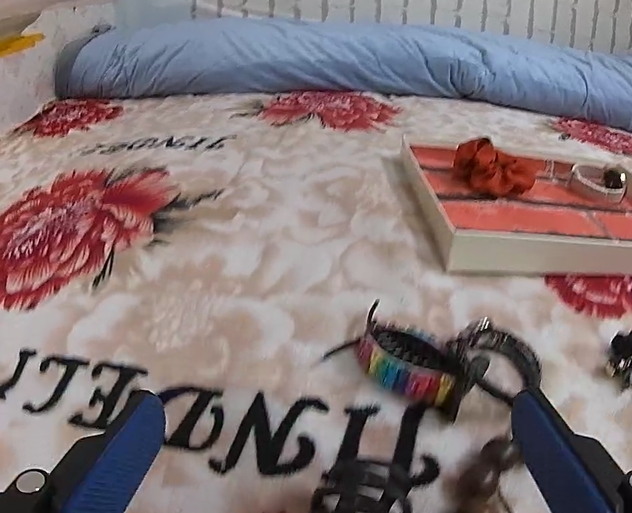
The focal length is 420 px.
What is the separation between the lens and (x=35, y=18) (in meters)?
0.716

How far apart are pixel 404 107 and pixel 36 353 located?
2.388ft

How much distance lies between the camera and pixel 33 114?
0.794m

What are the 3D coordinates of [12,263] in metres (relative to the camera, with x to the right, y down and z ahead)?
(-0.285, 0.003, 0.324)

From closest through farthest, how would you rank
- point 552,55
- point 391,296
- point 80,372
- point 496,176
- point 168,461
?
1. point 168,461
2. point 80,372
3. point 391,296
4. point 496,176
5. point 552,55

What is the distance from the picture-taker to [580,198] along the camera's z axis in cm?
44.3

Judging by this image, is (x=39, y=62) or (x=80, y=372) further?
(x=39, y=62)

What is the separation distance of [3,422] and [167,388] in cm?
11.0

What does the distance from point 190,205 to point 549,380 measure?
0.343 meters

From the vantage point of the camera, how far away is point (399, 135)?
24.03 inches

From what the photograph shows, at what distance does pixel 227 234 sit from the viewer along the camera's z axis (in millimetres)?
358

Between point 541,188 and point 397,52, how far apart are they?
499mm

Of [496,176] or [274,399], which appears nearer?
[274,399]

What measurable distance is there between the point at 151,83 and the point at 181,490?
2.969ft

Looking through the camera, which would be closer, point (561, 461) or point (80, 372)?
point (561, 461)

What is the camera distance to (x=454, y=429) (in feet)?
0.654

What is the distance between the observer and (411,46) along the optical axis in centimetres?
80.5

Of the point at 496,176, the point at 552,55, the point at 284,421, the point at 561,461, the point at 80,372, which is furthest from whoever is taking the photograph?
the point at 552,55

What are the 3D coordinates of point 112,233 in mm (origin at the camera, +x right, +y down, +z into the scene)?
(-186, -22, 356)

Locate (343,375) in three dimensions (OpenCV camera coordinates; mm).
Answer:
(15, 67, 232)

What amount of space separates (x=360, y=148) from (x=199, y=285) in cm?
32.9

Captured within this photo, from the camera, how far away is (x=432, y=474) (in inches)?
6.94

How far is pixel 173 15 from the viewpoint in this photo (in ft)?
3.711
